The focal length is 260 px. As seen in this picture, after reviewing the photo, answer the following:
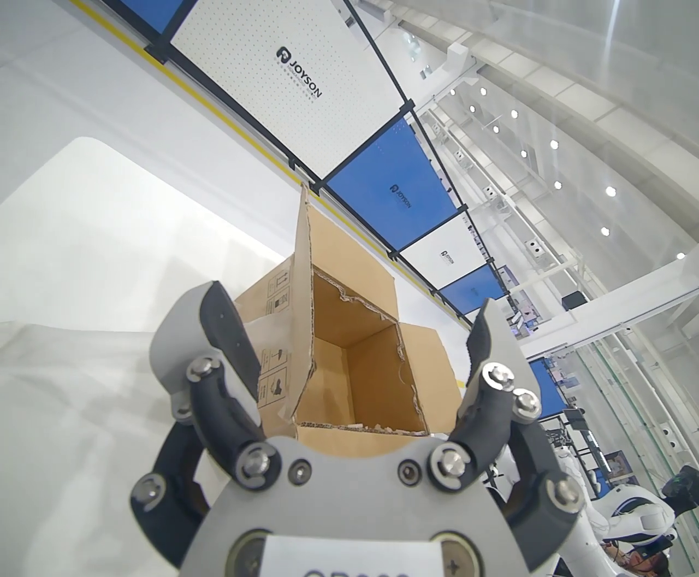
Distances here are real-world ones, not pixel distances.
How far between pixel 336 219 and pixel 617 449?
7040 mm

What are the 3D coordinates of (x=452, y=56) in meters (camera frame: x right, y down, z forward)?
(2.249, -5.396, 5.742)

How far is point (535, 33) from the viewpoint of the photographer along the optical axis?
15.144 ft

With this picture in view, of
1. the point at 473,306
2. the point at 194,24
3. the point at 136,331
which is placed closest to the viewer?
the point at 136,331

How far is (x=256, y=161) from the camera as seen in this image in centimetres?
198.7

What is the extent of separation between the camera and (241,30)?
161.0 cm

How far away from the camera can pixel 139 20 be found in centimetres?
146.5

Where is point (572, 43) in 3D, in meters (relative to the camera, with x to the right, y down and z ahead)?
(3.953, -4.481, 4.164)

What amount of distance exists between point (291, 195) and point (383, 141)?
95.8 cm

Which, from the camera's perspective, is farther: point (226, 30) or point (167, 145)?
point (226, 30)

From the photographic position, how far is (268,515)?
0.172 feet

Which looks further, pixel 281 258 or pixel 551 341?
pixel 551 341

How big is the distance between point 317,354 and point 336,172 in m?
2.29

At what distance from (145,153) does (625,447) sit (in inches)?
327.14

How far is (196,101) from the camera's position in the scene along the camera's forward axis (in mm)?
1724

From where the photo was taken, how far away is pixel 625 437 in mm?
4740

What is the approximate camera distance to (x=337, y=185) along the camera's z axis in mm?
2587

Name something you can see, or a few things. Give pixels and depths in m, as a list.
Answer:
- box (354, 349): 0.645 m
